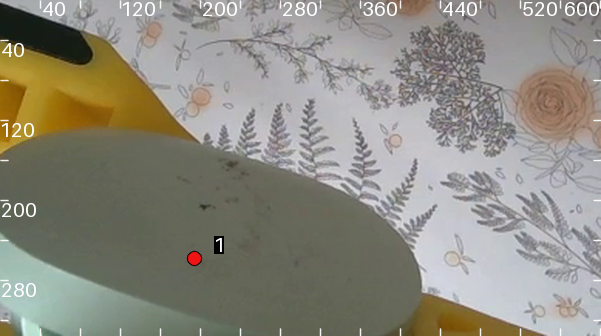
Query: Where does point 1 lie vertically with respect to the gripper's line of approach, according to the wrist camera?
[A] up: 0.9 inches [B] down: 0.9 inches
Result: A
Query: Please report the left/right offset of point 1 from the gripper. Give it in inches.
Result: Left: 0.6 inches.
